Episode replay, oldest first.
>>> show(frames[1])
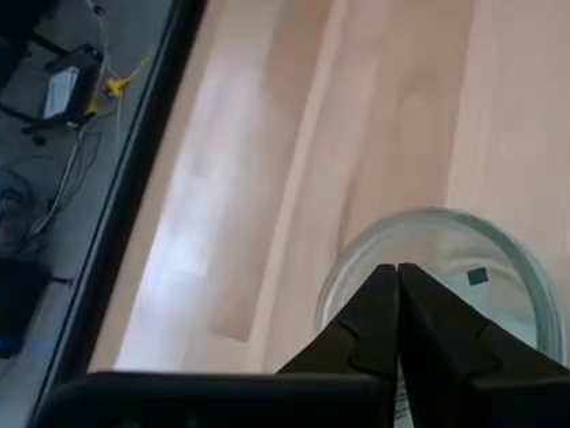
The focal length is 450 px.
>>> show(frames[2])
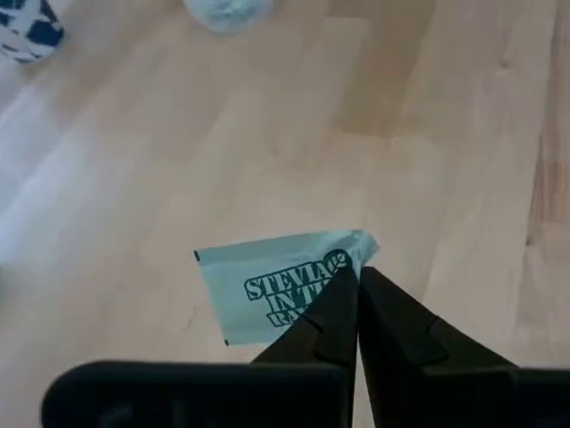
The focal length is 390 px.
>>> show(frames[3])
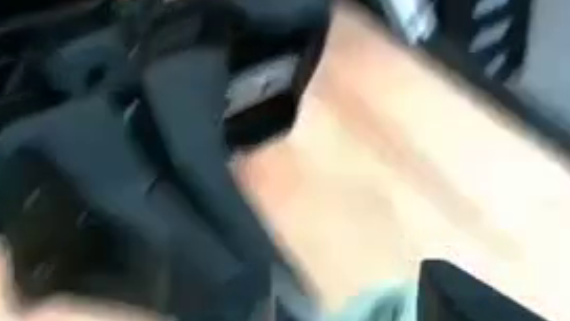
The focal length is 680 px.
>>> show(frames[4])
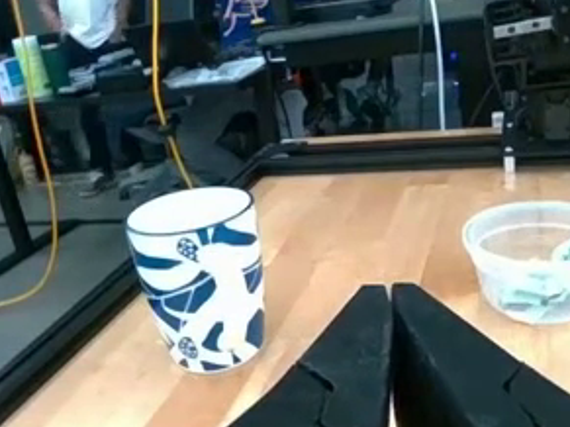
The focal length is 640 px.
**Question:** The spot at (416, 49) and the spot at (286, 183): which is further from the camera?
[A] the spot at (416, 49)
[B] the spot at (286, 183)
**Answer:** A

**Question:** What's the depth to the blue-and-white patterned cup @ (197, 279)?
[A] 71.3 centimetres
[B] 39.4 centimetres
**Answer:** B

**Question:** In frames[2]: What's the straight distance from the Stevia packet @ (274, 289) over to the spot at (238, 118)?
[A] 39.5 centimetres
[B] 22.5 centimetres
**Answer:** B

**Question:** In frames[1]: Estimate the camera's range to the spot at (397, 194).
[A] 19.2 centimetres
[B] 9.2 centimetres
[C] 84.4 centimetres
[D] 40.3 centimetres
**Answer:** A

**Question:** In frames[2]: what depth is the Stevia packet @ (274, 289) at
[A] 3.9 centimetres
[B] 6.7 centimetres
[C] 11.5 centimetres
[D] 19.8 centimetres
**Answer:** C

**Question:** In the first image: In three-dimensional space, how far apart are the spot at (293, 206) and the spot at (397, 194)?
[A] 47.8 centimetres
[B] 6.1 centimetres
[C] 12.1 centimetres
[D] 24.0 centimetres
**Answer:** B

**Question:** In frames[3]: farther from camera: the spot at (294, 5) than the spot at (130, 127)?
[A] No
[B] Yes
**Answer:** B

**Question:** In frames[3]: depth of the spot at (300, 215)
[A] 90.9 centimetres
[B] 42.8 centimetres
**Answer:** B

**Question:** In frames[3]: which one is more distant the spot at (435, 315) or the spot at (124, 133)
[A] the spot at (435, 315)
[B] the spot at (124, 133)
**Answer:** B

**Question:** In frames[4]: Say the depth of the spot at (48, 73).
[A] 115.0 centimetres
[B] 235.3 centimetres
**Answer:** B

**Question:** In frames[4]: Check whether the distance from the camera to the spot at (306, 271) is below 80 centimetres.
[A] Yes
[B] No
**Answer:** A

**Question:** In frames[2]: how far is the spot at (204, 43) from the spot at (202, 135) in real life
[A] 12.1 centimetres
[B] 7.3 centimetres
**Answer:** A

